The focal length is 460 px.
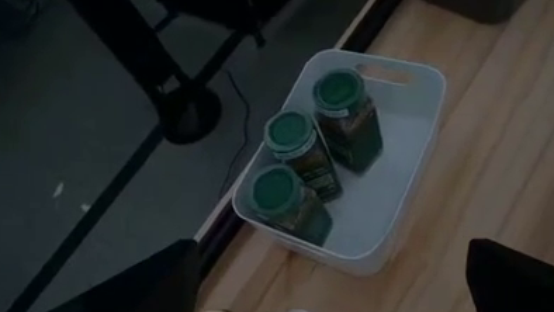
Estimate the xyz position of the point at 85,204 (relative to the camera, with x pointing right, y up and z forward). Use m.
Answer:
(-0.704, -0.180, 1.692)

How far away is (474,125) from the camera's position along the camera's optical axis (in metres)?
0.456

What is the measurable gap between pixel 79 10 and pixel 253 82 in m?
0.653

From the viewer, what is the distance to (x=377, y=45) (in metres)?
0.549

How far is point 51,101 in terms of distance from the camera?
206.4 centimetres

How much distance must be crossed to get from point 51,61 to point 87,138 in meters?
0.602

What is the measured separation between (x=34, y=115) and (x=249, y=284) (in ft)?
6.337

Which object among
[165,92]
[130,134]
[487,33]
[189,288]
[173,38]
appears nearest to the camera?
[189,288]

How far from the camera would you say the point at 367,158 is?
1.476 feet

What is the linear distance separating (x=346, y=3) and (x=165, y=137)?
86.9 cm

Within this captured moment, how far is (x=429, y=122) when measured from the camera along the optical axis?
454 millimetres

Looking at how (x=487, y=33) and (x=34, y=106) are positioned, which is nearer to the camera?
(x=487, y=33)

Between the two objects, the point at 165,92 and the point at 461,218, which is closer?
the point at 461,218

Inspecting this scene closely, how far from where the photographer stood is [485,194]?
415mm

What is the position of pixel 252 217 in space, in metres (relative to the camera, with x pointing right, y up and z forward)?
(-0.020, -0.052, 0.382)

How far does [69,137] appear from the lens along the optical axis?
1.905m

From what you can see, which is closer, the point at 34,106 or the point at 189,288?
the point at 189,288

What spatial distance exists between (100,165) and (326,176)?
153.3 centimetres

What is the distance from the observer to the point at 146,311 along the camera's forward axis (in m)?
0.075

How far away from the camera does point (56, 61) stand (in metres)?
2.206

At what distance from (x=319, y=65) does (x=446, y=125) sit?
14.5 cm

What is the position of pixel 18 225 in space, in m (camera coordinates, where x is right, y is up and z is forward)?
(-0.973, -0.265, 1.739)

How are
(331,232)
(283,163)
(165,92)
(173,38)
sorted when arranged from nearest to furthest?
1. (283,163)
2. (331,232)
3. (165,92)
4. (173,38)
